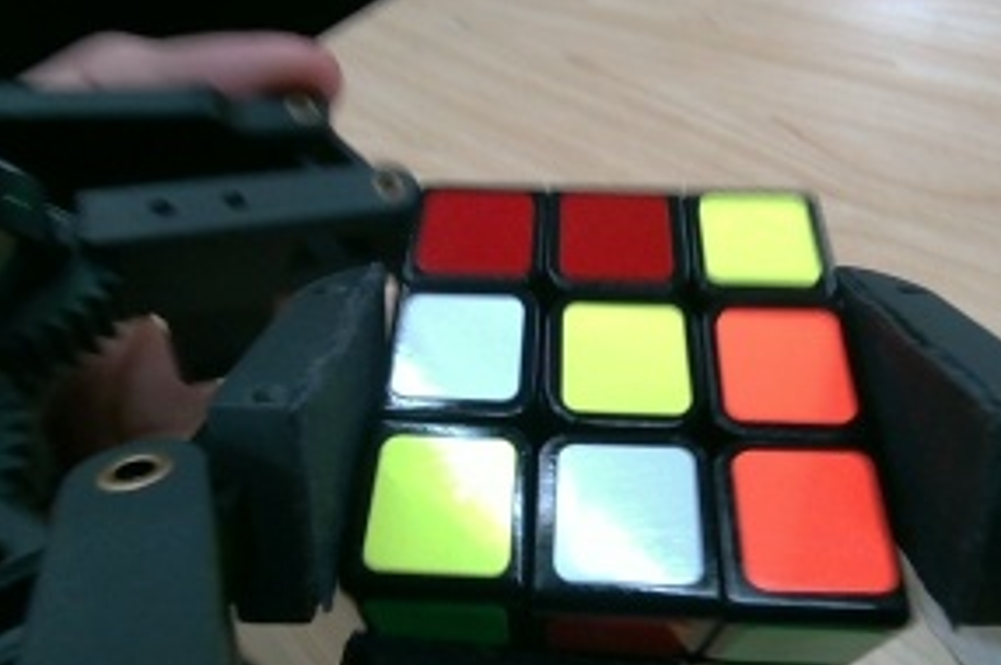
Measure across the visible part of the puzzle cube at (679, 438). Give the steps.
Actual span ≈ 5.3 cm
Opposite edges: (381, 435), (871, 440)
Apparent span = √((871 − 381)² + (440 − 435)²) = 490 px
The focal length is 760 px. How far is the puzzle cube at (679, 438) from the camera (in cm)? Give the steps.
Depth = focal length × actual span ÷ apparent span = 760 × 5.3 ÷ 490 = 8.2 cm
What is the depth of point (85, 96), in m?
0.115
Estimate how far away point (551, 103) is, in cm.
36.5
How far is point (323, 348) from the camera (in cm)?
7.6
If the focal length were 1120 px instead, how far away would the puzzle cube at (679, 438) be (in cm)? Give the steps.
Depth = focal length × actual span ÷ apparent span = 1120 × 5.3 ÷ 490 = 12.1 cm
